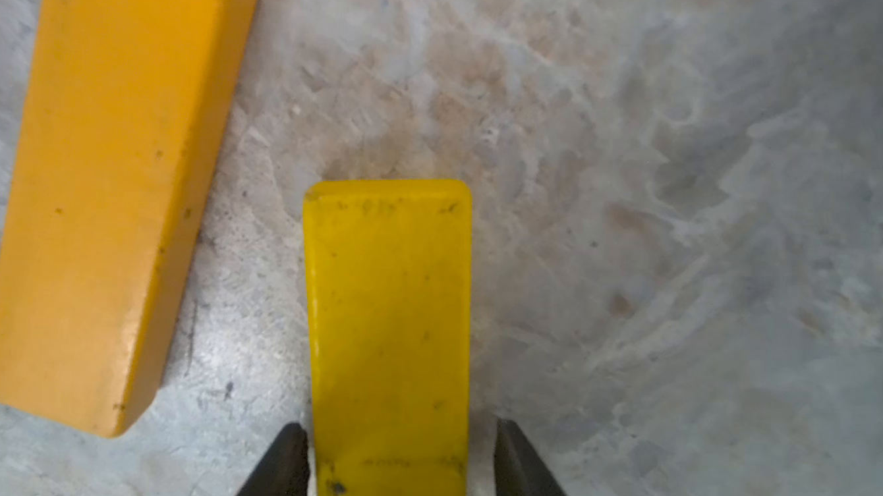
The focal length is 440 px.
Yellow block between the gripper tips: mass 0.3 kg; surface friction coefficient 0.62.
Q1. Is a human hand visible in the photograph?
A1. No, it is not.

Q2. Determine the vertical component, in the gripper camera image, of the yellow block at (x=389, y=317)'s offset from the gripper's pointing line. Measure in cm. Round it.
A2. 3 centimetres up in the tool frame.

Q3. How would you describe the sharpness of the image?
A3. Slightly soft and blurry.

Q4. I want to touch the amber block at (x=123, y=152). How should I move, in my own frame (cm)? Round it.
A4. Move 5 centimetres to the left, 6 centimetres up and 1 centimetre forward.

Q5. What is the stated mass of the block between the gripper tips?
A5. The stated mass of the block is 0.3 kg.

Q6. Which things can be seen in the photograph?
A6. Two blocks, dark gripper tips and a mottled surface.

